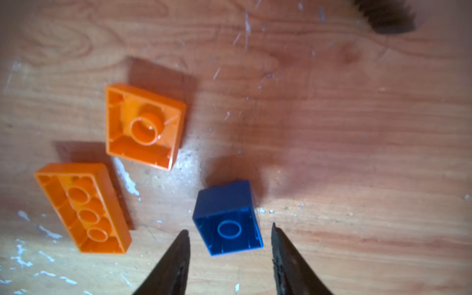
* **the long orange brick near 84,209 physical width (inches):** 1.5
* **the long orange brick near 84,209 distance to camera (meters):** 0.104
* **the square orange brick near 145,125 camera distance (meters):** 0.082
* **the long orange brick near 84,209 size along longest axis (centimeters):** 6.7
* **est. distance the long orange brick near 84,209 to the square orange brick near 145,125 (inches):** 2.9
